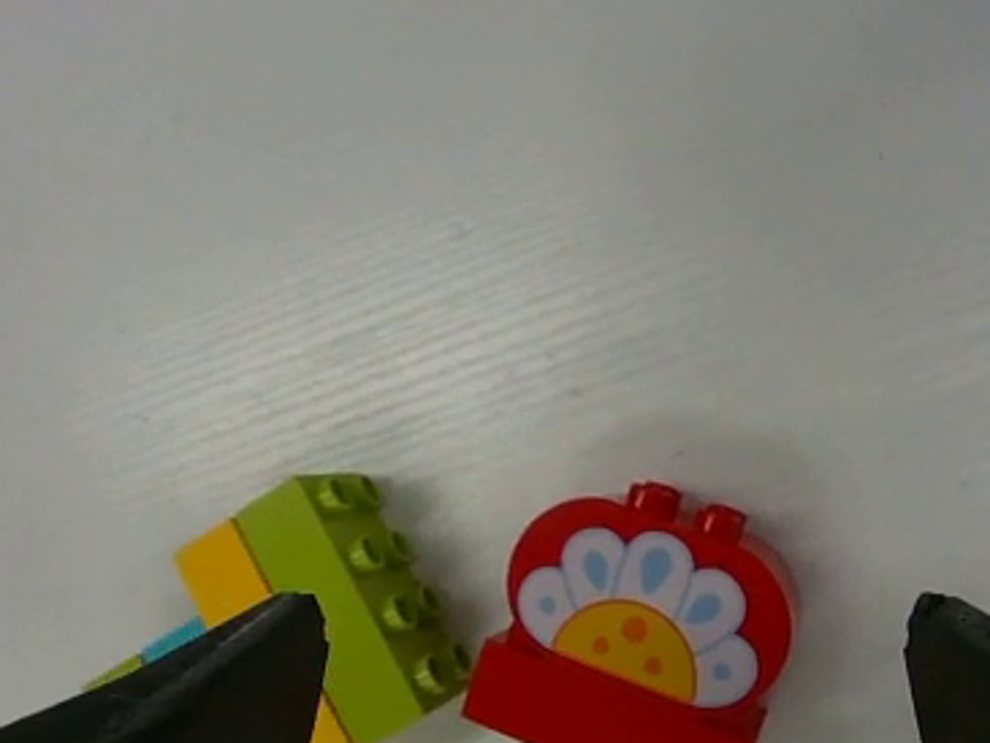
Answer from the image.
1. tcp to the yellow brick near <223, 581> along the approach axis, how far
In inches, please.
2.5 in
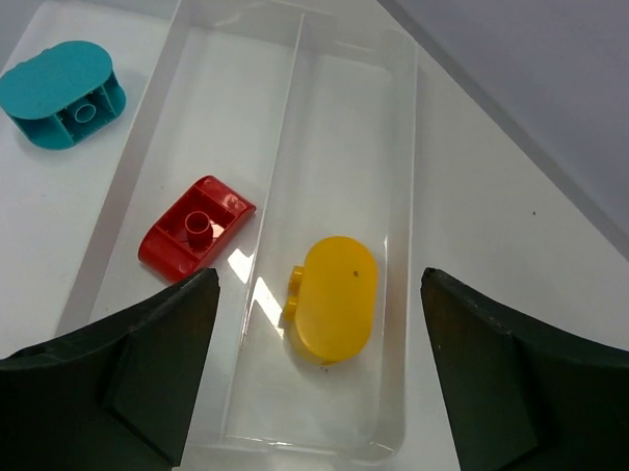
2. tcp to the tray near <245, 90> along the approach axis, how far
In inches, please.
6.5 in
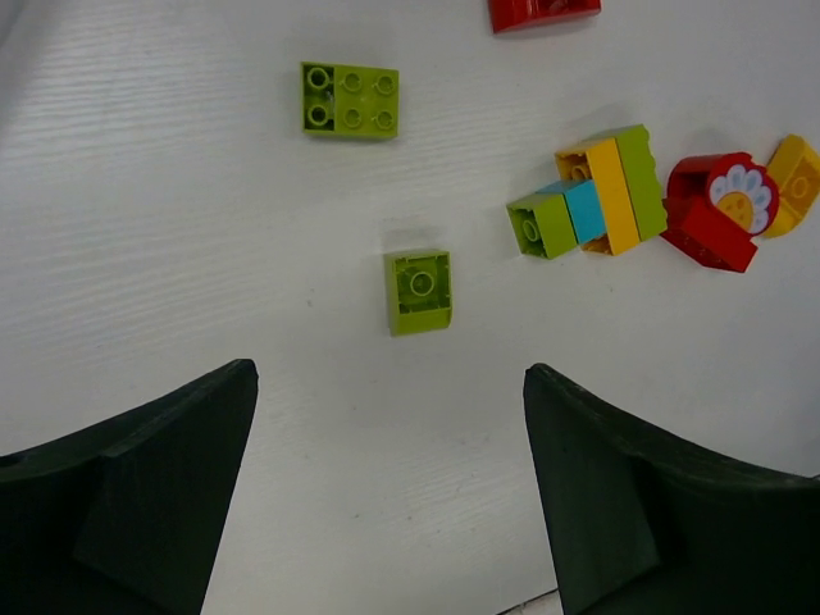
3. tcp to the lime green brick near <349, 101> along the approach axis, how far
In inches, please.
5.7 in
